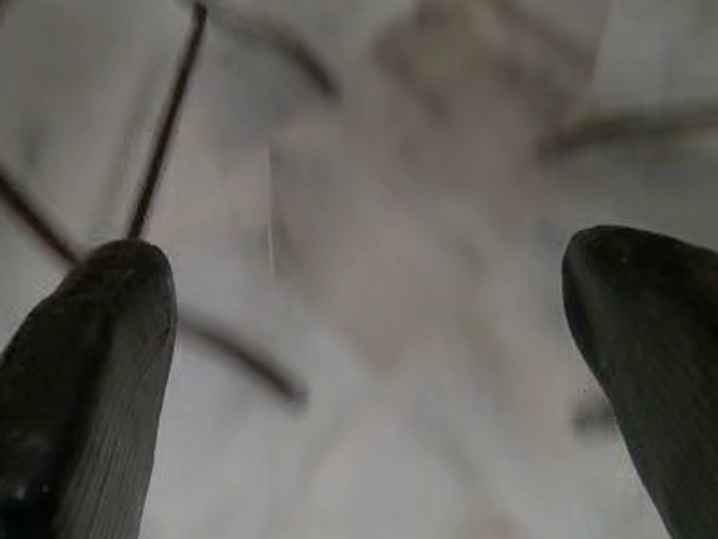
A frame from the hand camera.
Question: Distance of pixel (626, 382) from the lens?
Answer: 9.2 cm

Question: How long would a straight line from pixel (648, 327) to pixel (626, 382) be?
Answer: 1.0 cm

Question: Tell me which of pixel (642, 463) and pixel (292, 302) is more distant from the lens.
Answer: pixel (292, 302)

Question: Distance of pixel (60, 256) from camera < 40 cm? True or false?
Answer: false

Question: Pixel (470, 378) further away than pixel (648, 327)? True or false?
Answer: true

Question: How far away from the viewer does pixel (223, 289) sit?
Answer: 86.3 cm

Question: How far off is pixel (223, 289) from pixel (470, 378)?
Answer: 30.2 cm

